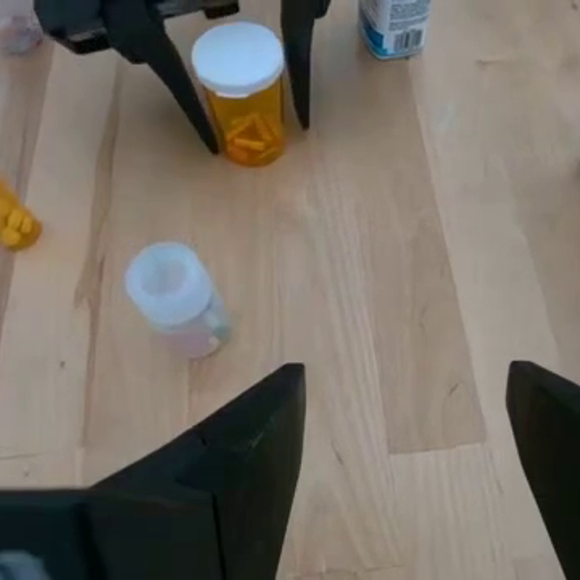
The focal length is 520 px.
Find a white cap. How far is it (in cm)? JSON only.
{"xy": [236, 50], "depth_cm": 26.1}
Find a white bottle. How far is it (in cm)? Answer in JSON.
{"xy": [168, 282], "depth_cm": 21.1}
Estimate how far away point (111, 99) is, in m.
0.328
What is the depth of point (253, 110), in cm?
27.2
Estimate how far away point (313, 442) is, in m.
0.244
